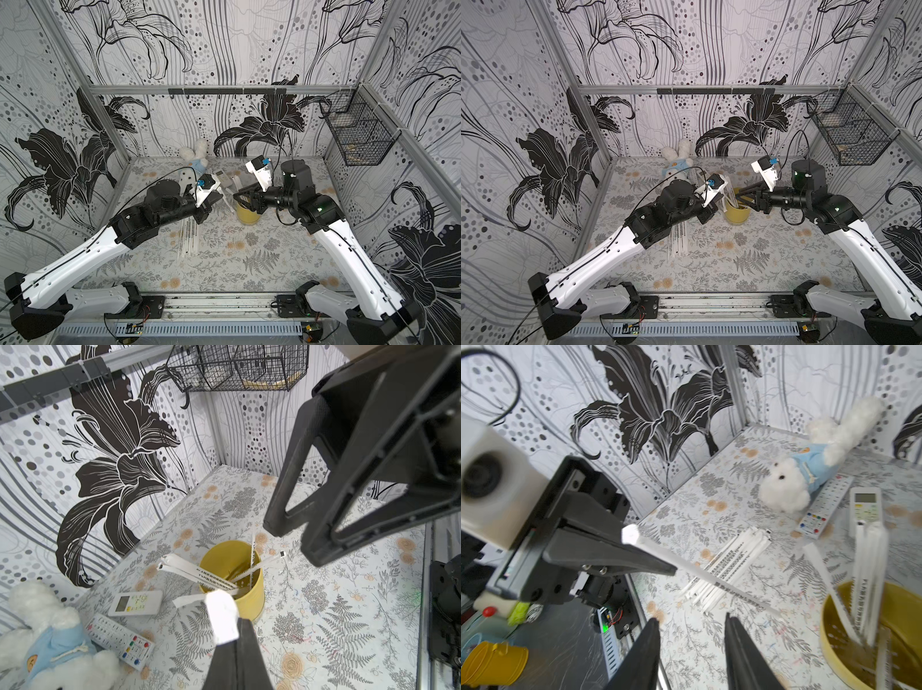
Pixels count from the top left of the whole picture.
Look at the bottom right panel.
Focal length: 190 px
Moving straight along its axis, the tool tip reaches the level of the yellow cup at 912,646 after 9.8 centimeters.
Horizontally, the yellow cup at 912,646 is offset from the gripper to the right.
